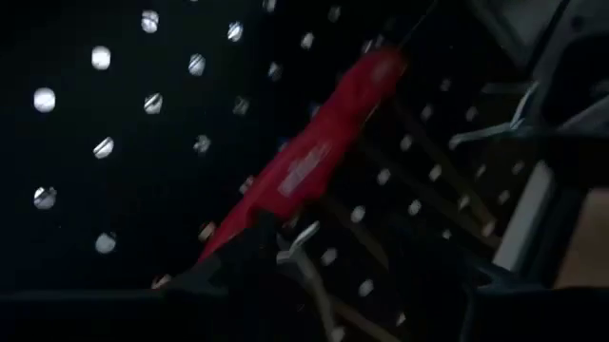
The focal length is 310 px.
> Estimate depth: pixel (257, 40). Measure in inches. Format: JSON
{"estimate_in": 7.3}
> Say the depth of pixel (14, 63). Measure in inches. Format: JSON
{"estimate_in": 5.5}
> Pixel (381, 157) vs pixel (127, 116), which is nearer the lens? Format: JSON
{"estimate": "pixel (127, 116)"}
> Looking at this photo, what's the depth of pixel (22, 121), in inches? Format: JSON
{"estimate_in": 5.4}
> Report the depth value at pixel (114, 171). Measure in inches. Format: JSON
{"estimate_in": 5.8}
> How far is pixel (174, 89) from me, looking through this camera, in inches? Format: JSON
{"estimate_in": 6.4}
